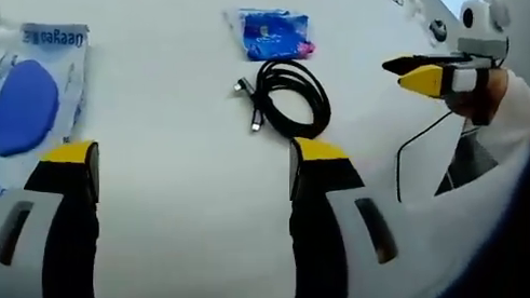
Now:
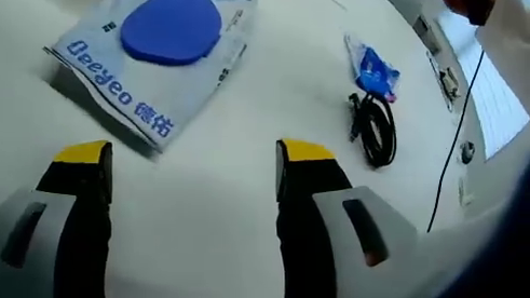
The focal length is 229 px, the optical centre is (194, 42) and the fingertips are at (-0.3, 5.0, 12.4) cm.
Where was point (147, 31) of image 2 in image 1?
[4, 128]
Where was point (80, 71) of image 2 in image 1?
out of view
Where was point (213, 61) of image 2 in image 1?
[57, 130]
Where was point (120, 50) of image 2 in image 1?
out of view
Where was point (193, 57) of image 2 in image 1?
[42, 134]
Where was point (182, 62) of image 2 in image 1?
[35, 142]
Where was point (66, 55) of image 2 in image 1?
out of view
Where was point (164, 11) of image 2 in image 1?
[11, 100]
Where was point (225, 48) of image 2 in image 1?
[64, 112]
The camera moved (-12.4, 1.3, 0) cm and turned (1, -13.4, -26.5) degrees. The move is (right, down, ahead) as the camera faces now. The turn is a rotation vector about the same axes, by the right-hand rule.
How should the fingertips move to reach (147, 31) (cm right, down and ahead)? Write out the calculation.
In image 1: (4, 128)
Lens distortion: too large to triangulate
Depth: about 18.6 cm
Right of the camera = (x - centre x) * depth / focal length = (147 - 194) * 18.6 / 229 = -3.8 cm
Down from the camera = (y - centre y) * depth / focal length = (31 - 42) * 18.6 / 229 = -0.9 cm
Offset = (right, down, depth) - fingertips = (-3.8, -0.9, 18.6) - (-0.3, 5.0, 12.4) = (-3.5, -5.9, 6.2) cm
Between the fingers? no
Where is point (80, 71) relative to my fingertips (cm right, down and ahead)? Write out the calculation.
In image 1: out of view, so can't triangulate
Depth: about 13.3 cm
Right of the camera: about -7.3 cm
Down from the camera: about 1.9 cm
Offset = (right, down, depth) - fingertips = (-7.3, 1.9, 13.3) - (-0.3, 5.0, 12.4) = (-7.0, -3.1, 0.9) cm
Between the fingers? no
